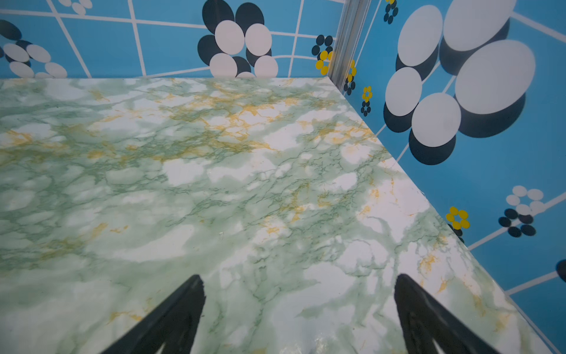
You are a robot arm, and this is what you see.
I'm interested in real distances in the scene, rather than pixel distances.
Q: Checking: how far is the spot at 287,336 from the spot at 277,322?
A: Approximately 1.2 cm
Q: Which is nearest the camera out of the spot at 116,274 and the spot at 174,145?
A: The spot at 116,274
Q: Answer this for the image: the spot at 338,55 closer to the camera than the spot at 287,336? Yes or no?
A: No
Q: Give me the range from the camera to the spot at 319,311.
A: Approximately 17.1 cm
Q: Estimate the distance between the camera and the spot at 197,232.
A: Approximately 19.6 cm
